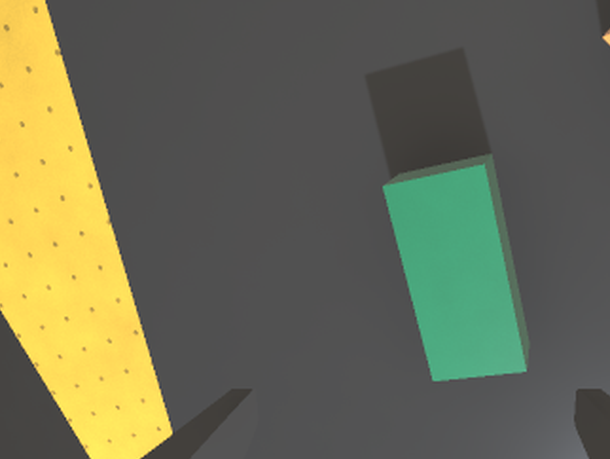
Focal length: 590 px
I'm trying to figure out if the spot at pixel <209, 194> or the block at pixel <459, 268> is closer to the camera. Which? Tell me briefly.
the block at pixel <459, 268>

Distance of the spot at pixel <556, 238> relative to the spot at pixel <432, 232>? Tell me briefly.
Straight line: 4.5 centimetres.

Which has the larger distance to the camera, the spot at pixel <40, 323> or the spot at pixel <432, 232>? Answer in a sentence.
The spot at pixel <40, 323> is the more distant one.

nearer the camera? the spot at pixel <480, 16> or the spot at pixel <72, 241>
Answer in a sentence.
Pretty sure it's the spot at pixel <480, 16>.

